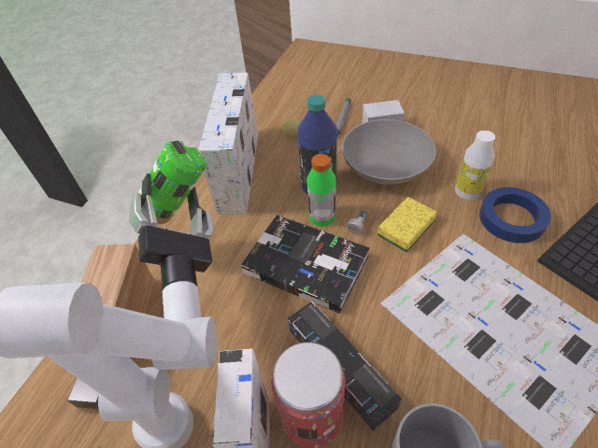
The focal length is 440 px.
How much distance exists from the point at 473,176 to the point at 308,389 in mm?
506

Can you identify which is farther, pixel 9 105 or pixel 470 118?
pixel 9 105

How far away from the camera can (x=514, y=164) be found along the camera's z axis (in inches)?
34.77

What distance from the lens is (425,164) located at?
0.859m

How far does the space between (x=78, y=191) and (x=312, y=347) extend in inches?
67.94

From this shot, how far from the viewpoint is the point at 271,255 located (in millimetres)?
741

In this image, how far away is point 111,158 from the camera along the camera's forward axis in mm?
2159

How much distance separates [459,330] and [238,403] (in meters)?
0.370

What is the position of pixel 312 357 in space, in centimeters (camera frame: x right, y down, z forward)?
(1.5, 14.9, 49.5)

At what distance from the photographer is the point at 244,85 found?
0.841 m

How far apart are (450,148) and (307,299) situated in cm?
46.7

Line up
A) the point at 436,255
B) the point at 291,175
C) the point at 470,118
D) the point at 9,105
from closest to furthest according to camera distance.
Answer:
the point at 436,255, the point at 291,175, the point at 470,118, the point at 9,105

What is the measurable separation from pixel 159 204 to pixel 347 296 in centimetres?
32.2

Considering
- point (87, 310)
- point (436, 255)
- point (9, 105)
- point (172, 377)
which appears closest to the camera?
point (87, 310)

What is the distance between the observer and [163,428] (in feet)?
1.785

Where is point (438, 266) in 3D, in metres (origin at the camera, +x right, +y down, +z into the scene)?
(0.233, 0.071, 0.735)

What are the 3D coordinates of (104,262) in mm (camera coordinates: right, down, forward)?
(-289, 58, 655)

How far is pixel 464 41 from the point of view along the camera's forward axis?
3.645ft

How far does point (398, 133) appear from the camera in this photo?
0.926 m

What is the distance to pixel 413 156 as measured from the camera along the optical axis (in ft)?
2.956

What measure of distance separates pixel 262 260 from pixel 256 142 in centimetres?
33.5

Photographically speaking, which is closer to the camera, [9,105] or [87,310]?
[87,310]

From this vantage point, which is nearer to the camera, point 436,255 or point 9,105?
point 436,255
